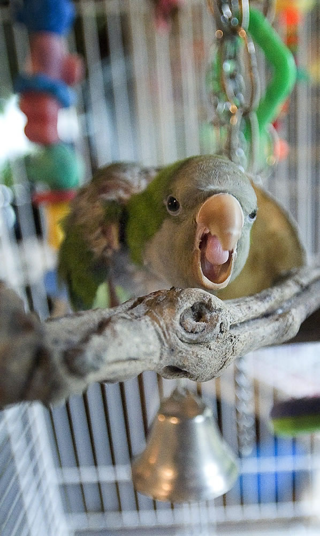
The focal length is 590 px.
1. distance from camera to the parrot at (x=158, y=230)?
23.9 centimeters
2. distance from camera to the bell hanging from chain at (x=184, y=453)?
30.6 centimeters
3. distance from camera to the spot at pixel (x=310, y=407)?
28.7 centimeters
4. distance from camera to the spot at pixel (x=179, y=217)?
22.5 centimeters
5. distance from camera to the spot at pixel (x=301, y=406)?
28.9 centimeters
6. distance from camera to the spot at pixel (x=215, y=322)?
17.5 centimeters
